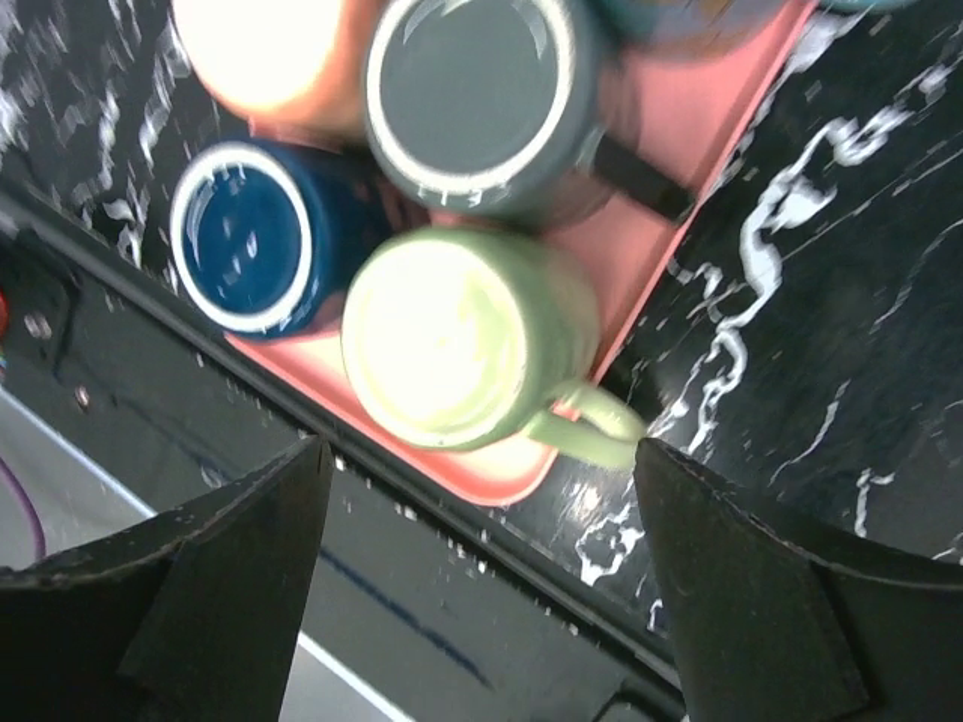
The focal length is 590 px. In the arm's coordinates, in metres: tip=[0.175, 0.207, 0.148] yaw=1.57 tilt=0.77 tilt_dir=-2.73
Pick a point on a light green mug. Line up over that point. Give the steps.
Light green mug: at (452, 339)
Going straight down, the gripper lands at: (544, 395)
Offset right in the image ≈ -0.030 m
Offset up in the image ≈ 0.020 m
Image right, in the arm's axes = (cos(yaw), sin(yaw)) = (cos(1.57), sin(1.57)) = (0.001, 1.000)
Image up, in the arm's axes = (-sin(yaw), cos(yaw)) = (-1.000, 0.001)
Move = offset right × image right + offset up × image up = -0.030 × (0.001, 1.000) + 0.020 × (-1.000, 0.001) = (-0.020, -0.030) m
Goal = tip + move = (0.175, 0.207) + (-0.020, -0.030) = (0.155, 0.177) m
Length of the move = √((-0.020)² + (-0.030)²) = 0.036 m
Already lined up (within 0.02 m)? 0.036 ≥ 0.02, so no
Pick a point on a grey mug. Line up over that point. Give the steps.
Grey mug: at (474, 91)
Going straight down, the gripper lands at: (544, 395)
Offset right in the image ≈ -0.022 m
Offset up in the image ≈ 0.099 m
Image right, in the arm's axes = (cos(yaw), sin(yaw)) = (cos(1.57), sin(1.57)) = (0.001, 1.000)
Image up, in the arm's axes = (-sin(yaw), cos(yaw)) = (-1.000, 0.001)
Move = offset right × image right + offset up × image up = -0.022 × (0.001, 1.000) + 0.099 × (-1.000, 0.001) = (-0.099, -0.022) m
Goal = tip + move = (0.175, 0.207) + (-0.099, -0.022) = (0.076, 0.185) m
Length of the move = √((-0.099)² + (-0.022)²) = 0.101 m
Already lined up (within 0.02 m)? 0.101 ≥ 0.02, so no
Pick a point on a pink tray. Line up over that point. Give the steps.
Pink tray: at (707, 136)
Going straight down, the gripper lands at: (544, 395)
Offset right in the image ≈ 0.046 m
Offset up in the image ≈ 0.097 m
Image right, in the arm's axes = (cos(yaw), sin(yaw)) = (cos(1.57), sin(1.57)) = (0.001, 1.000)
Image up, in the arm's axes = (-sin(yaw), cos(yaw)) = (-1.000, 0.001)
Move = offset right × image right + offset up × image up = 0.046 × (0.001, 1.000) + 0.097 × (-1.000, 0.001) = (-0.097, 0.046) m
Goal = tip + move = (0.175, 0.207) + (-0.097, 0.046) = (0.078, 0.253) m
Length of the move = √((-0.097)² + 0.046²) = 0.107 m
Already lined up (within 0.02 m)? 0.107 ≥ 0.02, so no
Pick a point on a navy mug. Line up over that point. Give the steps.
Navy mug: at (241, 233)
Going straight down, the gripper lands at: (544, 395)
Offset right in the image ≈ -0.124 m
Offset up in the image ≈ 0.058 m
Image right, in the arm's axes = (cos(yaw), sin(yaw)) = (cos(1.57), sin(1.57)) = (0.001, 1.000)
Image up, in the arm's axes = (-sin(yaw), cos(yaw)) = (-1.000, 0.001)
Move = offset right × image right + offset up × image up = -0.124 × (0.001, 1.000) + 0.058 × (-1.000, 0.001) = (-0.058, -0.124) m
Goal = tip + move = (0.175, 0.207) + (-0.058, -0.124) = (0.117, 0.083) m
Length of the move = √((-0.058)² + (-0.124)²) = 0.137 m
Already lined up (within 0.02 m)? 0.137 ≥ 0.02, so no
